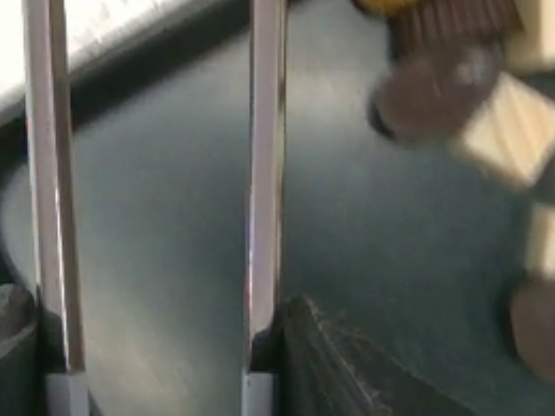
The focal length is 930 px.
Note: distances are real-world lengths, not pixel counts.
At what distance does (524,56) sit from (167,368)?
0.462 feet

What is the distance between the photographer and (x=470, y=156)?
0.281 meters

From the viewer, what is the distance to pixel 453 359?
0.958 feet

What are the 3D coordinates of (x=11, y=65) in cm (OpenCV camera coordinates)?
(-8.4, -4.5, 28.4)

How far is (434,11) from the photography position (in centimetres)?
26.7

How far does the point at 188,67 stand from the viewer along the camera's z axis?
0.284 metres

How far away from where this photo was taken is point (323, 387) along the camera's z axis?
102mm

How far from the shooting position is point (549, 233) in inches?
10.97

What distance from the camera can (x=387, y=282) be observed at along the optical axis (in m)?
0.290

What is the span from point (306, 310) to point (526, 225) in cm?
17.4

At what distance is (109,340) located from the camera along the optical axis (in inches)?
11.35

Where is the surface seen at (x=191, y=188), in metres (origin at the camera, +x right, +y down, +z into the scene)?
(-0.027, -0.006, 0.287)

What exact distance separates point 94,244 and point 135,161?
29 mm

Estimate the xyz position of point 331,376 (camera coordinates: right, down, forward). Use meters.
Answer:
(0.006, 0.019, 0.104)

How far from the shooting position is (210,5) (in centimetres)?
26.9
